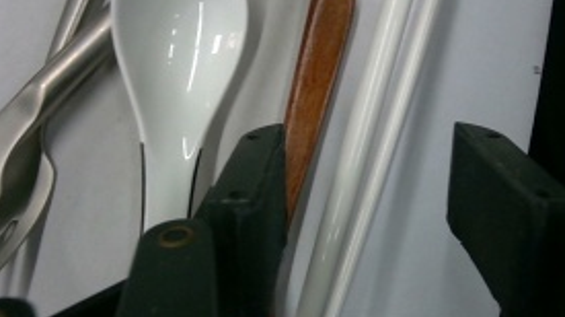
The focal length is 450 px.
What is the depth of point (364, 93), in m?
0.158
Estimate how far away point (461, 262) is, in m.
0.152
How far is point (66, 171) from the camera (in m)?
0.154
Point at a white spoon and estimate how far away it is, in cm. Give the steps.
Location: (179, 5)
Opposite edges: (127, 86), (235, 68)
Size in the image = √((235 - 127)² + (86 - 68)²) = 109 px
Physical size ≈ 3.4 cm
Depth = focal length × physical size / size in the image = 450 × 3.4 / 109 = 14.0 cm
